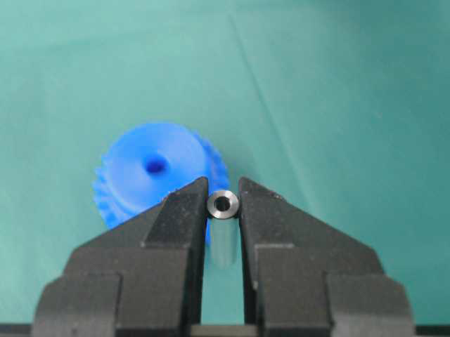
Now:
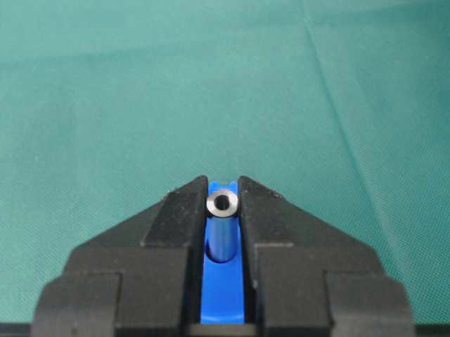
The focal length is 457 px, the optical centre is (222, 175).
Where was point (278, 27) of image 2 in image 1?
[209, 16]
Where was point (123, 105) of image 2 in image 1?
[84, 82]
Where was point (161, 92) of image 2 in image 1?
[115, 70]
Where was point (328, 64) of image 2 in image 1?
[249, 41]
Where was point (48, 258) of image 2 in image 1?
[28, 197]
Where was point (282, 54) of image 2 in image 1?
[212, 36]
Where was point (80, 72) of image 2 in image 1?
[49, 59]
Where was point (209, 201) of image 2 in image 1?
moved
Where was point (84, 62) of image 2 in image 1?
[52, 52]
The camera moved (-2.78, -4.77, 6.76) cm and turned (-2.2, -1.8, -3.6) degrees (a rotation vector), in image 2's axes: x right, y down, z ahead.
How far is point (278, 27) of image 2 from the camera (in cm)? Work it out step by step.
In image 1: (209, 16)
Lens distortion: small
Corrected for the turn = (209, 16) rotated by (2.2, 1.8, 3.6) degrees = (234, -4)
Parallax in x = 234 − 278 = -44 px
Pixels from centre = 234 − 222 = 12 px
Depth = (focal length × move right − pixels from centre × move ahead) ÷ parallax = (457 × (-2.78) − 12 × 6.76) ÷ (-44) = (-1270.46 − 81.12) ÷ (-44) = -1351.58 ÷ (-44) = 30.7 cm
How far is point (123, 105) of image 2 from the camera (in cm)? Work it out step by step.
In image 1: (84, 82)
Lens distortion: small
Corrected for the turn = (84, 82) rotated by (2.2, 1.8, 3.6) degrees = (105, 56)
Parallax in y = 56 − 105 = -49 px
Pixels from centre = 56 − 175 = -119 px
Depth = (focal length × move down − pixels from centre × move ahead) ÷ parallax = (457 × (-4.77) − (-119) × 6.76) ÷ (-49) = (-2179.89 − (-804.44)) ÷ (-49) = -1375.45 ÷ (-49) = 28.1 cm
